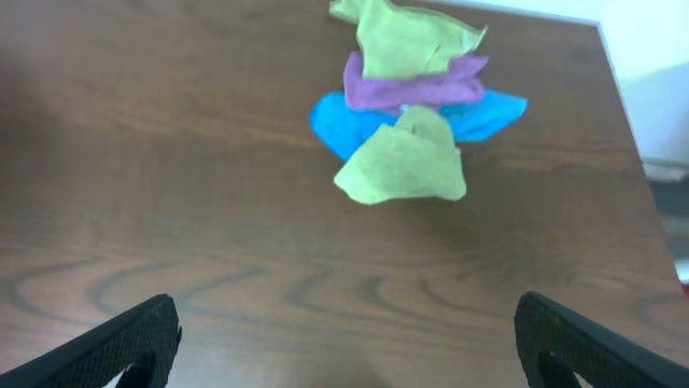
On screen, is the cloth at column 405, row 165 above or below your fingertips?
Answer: above
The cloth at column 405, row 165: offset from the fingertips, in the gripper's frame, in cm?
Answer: right: 7.6 cm; down: 7.7 cm; forward: 33.4 cm
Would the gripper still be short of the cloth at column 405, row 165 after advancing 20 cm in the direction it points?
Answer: yes
